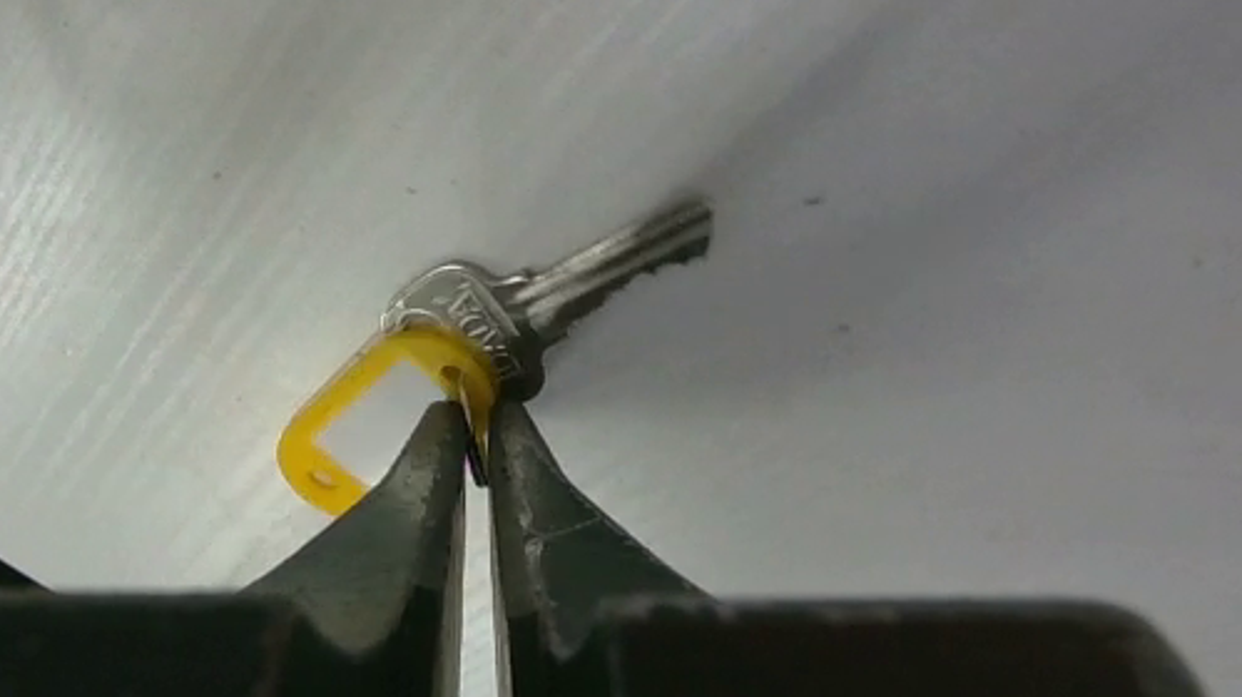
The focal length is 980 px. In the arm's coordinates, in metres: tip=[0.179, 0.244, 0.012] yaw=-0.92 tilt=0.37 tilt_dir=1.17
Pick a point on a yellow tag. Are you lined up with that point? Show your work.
Yellow tag: at (459, 374)
Where the gripper would land: (485, 396)
Gap right in the image ≈ -0.004 m
Gap up in the image ≈ 0.007 m
Image right, in the arm's axes = (cos(yaw), sin(yaw)) = (cos(-0.92), sin(-0.92)) = (0.606, -0.796)
Image up, in the arm's axes = (-sin(yaw), cos(yaw)) = (0.796, 0.606)
Move = gap right × image right + gap up × image up = -0.004 × (0.606, -0.796) + 0.007 × (0.796, 0.606) = (0.003, 0.007) m
New position = tip + move = (0.179, 0.244) + (0.003, 0.007) = (0.182, 0.251) m
Distance to move = √(0.003² + 0.007²) = 0.008 m
Lined up (within 0.02 m)? 0.008 < 0.02, so yes
